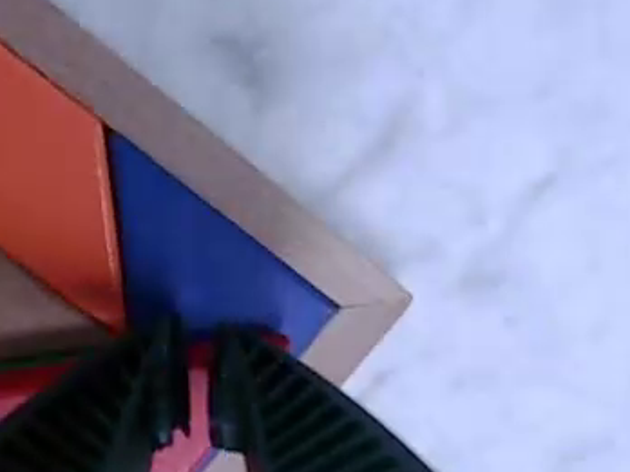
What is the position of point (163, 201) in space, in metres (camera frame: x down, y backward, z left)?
(-0.005, -0.127, 0.024)

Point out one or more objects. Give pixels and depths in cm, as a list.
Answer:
- tray (247, 183): 13.0 cm

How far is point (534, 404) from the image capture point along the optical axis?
163 mm

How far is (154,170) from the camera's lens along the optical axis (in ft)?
0.411

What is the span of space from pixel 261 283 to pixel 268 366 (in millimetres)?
20

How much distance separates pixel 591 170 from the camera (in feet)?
0.507

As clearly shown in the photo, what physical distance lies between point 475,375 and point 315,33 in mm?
70

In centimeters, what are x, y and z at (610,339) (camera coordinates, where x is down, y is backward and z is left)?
(1.9, -16.4, -5.5)

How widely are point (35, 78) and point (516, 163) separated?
0.084 metres

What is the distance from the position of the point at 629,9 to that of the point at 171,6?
0.258ft

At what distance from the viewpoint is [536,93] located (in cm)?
14.8

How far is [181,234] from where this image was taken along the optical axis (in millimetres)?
129

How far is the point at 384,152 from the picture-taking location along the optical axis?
14.3 centimetres

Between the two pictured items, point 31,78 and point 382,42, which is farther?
point 382,42

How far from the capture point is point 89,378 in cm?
11.1

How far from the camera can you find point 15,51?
11.5 cm

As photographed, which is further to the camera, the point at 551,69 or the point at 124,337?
the point at 551,69
